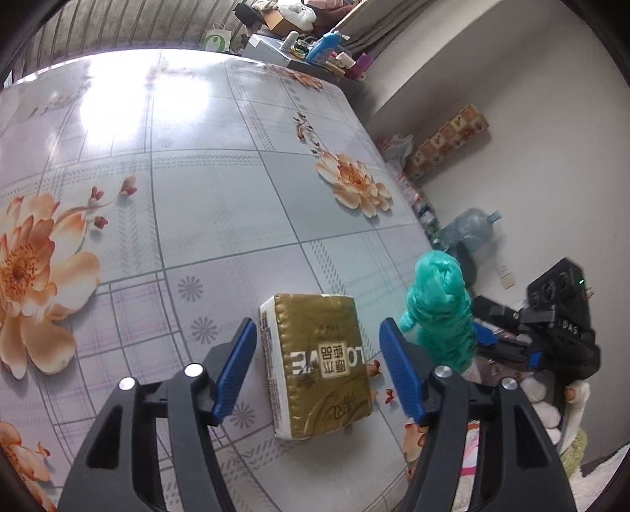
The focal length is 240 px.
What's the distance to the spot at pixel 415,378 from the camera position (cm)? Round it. 7 centimeters
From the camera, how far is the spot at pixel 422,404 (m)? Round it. 0.06 meters
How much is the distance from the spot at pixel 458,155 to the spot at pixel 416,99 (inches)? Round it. 20 inches
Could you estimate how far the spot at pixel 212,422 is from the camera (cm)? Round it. 6 centimeters
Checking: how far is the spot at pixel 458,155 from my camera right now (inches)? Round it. 53 inches
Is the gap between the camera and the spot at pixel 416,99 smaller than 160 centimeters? Yes
